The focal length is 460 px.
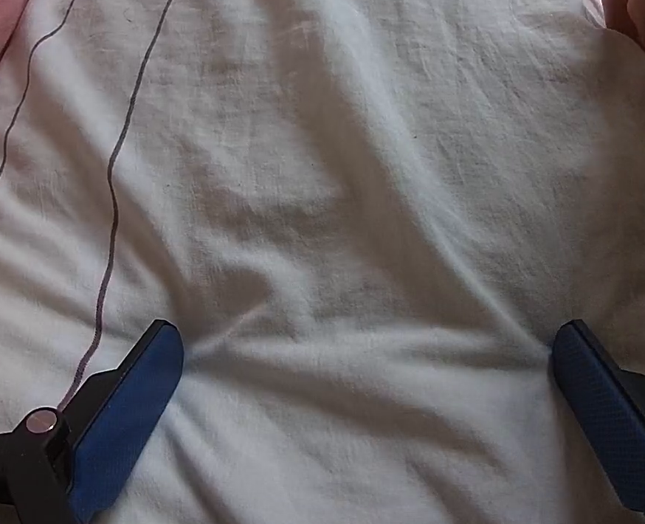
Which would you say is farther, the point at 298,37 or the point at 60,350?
the point at 298,37

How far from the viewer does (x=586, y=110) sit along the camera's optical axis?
0.122 metres

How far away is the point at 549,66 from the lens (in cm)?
12.6

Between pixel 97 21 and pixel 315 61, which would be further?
pixel 97 21

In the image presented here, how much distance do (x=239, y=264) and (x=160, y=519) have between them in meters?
0.064

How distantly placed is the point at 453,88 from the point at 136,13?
0.417 ft

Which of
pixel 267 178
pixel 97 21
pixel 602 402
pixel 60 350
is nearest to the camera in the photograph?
pixel 602 402

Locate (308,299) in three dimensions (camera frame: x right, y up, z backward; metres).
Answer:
(-0.003, -0.009, -0.106)

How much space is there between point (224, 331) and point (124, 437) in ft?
0.116

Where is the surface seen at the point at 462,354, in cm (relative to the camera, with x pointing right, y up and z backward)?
(2.9, -2.0, -9.3)

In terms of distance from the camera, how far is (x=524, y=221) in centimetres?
10.8

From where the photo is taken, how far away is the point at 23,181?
125 millimetres

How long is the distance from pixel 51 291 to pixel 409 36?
136mm

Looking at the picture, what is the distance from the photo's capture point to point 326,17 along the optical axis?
0.447ft

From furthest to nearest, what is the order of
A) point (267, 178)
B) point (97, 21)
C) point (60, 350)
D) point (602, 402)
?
point (97, 21), point (267, 178), point (60, 350), point (602, 402)

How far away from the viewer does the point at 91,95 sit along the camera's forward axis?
0.136 m

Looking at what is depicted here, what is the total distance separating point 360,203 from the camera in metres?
0.112

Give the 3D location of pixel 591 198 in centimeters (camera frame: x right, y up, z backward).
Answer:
(7.4, 1.6, -10.9)

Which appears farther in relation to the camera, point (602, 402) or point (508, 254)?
point (508, 254)

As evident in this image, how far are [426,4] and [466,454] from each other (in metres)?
0.144

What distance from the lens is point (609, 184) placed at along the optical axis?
0.363 feet

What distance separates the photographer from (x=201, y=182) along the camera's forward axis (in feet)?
0.399
